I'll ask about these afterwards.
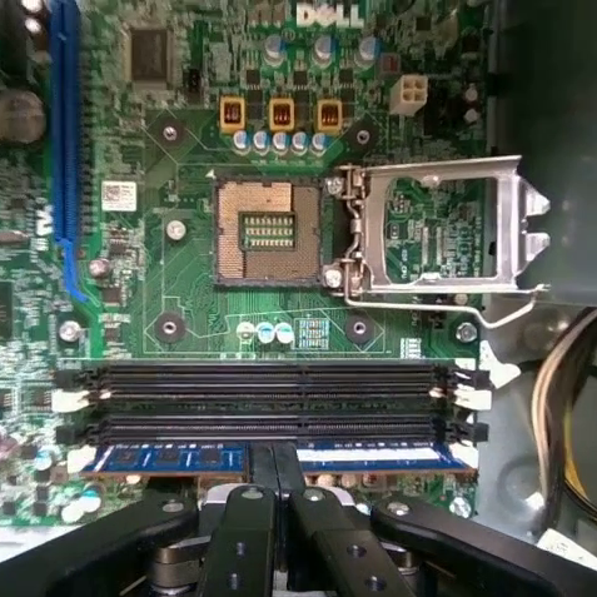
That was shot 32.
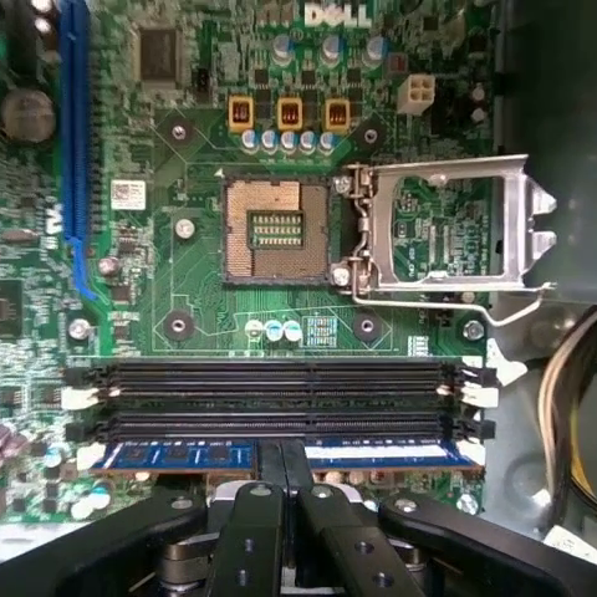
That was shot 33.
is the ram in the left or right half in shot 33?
Left.
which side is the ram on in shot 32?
Left.
